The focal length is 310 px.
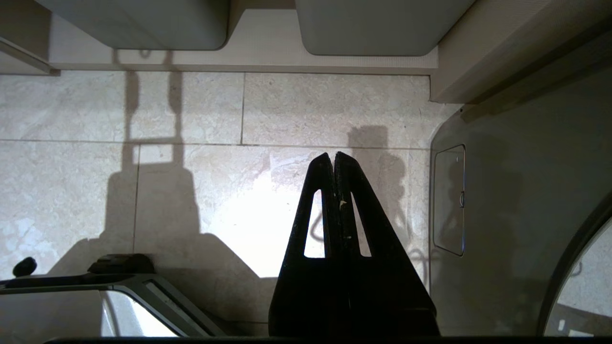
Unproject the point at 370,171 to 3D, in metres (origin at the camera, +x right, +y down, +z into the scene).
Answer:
(0.114, 0.001, 0.580)

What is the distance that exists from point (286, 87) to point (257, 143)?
0.391 ft

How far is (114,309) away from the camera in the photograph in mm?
327

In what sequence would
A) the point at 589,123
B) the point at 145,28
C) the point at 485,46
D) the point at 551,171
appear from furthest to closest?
the point at 145,28
the point at 485,46
the point at 551,171
the point at 589,123

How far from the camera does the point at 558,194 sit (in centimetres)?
26.2

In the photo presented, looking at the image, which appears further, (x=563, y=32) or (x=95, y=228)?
(x=95, y=228)

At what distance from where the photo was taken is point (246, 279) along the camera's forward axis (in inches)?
22.26

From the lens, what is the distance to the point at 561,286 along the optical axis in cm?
24.7

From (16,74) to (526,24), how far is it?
0.82m

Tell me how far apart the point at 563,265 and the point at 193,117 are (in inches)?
22.45

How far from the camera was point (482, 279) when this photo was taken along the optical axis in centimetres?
37.3

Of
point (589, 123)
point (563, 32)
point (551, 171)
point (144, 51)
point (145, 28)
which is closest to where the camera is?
point (589, 123)

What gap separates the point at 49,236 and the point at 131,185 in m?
0.18

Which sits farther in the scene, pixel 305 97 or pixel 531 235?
pixel 305 97

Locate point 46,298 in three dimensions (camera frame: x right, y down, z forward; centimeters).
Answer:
(-28.0, 13.7, 32.8)

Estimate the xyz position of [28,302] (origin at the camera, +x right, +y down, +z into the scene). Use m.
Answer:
(-0.298, 0.141, 0.329)

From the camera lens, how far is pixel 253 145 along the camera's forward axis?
0.58 metres

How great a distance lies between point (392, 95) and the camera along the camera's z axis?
1.911ft

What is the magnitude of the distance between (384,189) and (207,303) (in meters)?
0.38

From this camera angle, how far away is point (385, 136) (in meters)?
0.58

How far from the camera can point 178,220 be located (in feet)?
1.89

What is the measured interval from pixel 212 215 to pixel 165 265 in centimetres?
12.5

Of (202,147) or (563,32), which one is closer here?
(563,32)
